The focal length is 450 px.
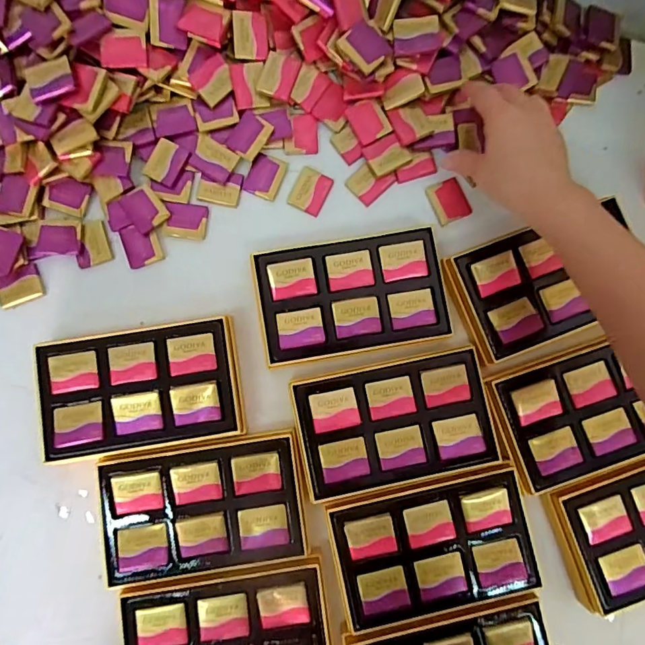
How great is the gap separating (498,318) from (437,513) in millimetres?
174

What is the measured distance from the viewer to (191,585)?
370 millimetres

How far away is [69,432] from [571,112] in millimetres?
550

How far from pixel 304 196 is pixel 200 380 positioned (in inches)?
7.67

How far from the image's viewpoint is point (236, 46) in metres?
0.418

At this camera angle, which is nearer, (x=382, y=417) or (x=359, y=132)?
(x=382, y=417)

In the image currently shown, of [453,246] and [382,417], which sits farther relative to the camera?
[453,246]

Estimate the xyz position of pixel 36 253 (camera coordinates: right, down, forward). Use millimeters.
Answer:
(-263, -63, 414)

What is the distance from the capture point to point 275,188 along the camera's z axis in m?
0.429

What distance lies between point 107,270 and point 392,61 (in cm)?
32.5

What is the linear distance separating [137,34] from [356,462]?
42.0cm

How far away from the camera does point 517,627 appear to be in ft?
1.199

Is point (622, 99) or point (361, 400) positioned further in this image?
point (622, 99)

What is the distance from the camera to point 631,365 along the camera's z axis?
0.947 ft

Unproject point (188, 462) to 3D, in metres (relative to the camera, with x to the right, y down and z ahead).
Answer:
(-0.112, 0.116, 0.376)

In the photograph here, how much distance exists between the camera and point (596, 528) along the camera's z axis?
0.379 meters

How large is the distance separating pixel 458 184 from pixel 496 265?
0.301 feet

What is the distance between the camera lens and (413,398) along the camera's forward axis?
15.15 inches

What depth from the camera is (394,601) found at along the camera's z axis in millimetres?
368

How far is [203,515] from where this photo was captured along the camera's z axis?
372 mm

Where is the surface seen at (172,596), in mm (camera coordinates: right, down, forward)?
(-123, 223, 368)
